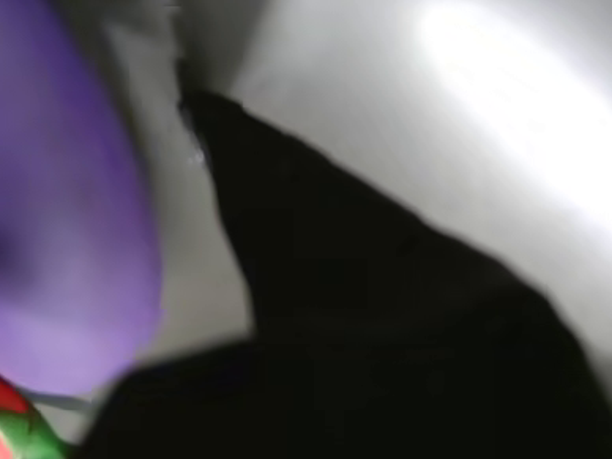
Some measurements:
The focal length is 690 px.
<question>What distance separates the spot at column 532, row 193 from the camera?
[A] 33.3 in [B] 11.0 in [C] 6.3 in [D] 19.1 in</question>
<answer>C</answer>
<question>So how far is the table seen at column 559, row 122 from the spot at column 421, row 11?
[A] 3.3 in [B] 5.8 in [C] 1.9 in [D] 1.1 in</question>
<answer>C</answer>
<question>what is distance between the spot at column 177, row 287 and the spot at column 207, row 273</question>
<answer>0.4 in</answer>
<question>Quick one: depth of the table seen at column 559, row 122?
[A] 5.7 in [B] 1.3 in [C] 2.7 in [D] 12.0 in</question>
<answer>A</answer>
<question>Less than 4.1 in from the camera: is that where the spot at column 524, row 226 is?
[A] No [B] Yes</question>
<answer>A</answer>
